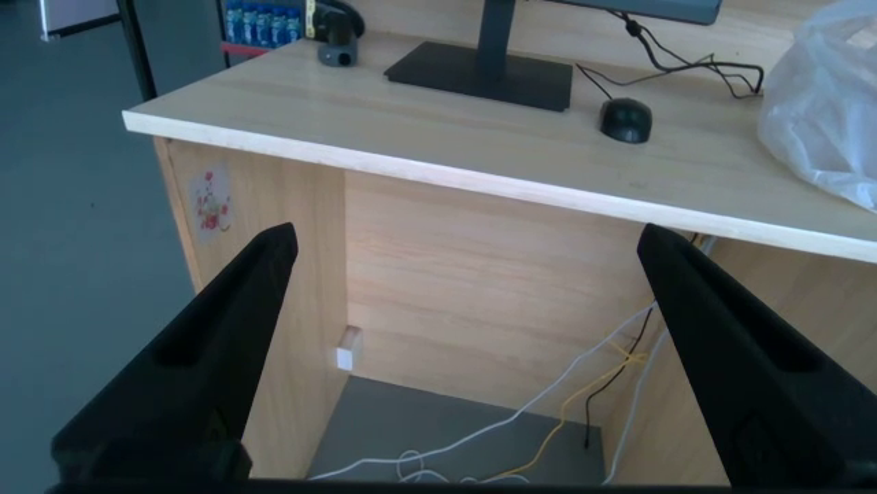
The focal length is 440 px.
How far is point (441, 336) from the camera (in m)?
1.087
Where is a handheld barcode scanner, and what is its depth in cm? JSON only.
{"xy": [340, 34], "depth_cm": 55.4}
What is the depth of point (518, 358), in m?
1.085
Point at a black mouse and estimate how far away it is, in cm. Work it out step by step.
Location: (626, 120)
Edges: (600, 120), (651, 120)
Span in pixels = 651 - 600 = 51 px
Real span ≈ 5.0 cm
Depth = focal length × real span / span in pixels = 440 × 5.0 / 51 = 43.1 cm
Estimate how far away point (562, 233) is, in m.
0.851
